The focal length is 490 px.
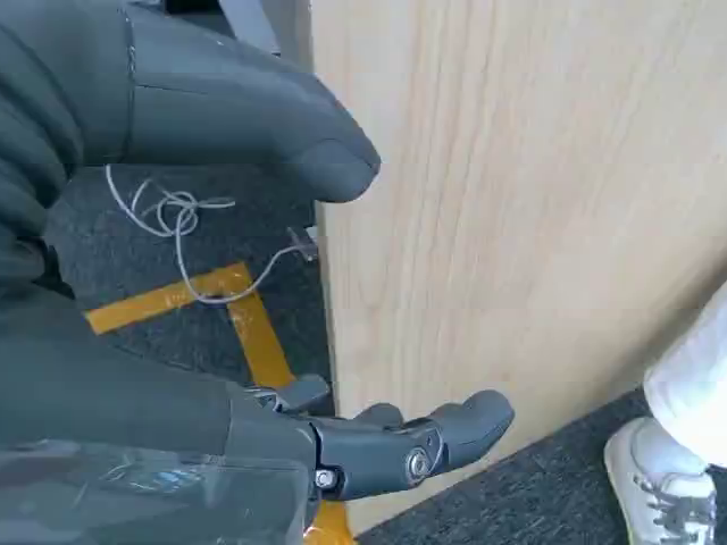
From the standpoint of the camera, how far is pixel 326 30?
0.188m

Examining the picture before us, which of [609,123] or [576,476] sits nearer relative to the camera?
[609,123]

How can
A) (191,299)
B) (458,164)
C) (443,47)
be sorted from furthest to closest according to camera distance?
1. (191,299)
2. (458,164)
3. (443,47)

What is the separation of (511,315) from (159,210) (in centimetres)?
87.9

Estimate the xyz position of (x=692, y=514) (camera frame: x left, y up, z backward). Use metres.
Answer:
(-0.398, -0.294, -0.572)

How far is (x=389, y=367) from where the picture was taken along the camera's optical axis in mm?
384

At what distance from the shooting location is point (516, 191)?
0.303 meters

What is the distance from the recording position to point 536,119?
0.879 ft

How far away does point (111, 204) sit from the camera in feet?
3.529

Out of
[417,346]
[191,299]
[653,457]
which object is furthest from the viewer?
[191,299]

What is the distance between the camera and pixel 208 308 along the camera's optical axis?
92.0 cm

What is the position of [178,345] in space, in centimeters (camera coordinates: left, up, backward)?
(32.1, -12.8, -86.6)

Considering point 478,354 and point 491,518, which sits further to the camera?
point 491,518

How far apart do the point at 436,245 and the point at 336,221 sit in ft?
0.254

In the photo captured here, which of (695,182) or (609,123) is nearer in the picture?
(609,123)

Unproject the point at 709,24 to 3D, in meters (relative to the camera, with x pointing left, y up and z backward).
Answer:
(-0.201, 0.144, -0.276)

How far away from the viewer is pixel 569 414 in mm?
725

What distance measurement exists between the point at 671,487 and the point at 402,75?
626mm

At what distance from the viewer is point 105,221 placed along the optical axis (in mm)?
1043

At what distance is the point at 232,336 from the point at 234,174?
44.7 cm

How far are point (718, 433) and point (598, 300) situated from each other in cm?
21.7

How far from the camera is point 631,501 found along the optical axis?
0.620m

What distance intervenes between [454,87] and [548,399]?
50.8cm
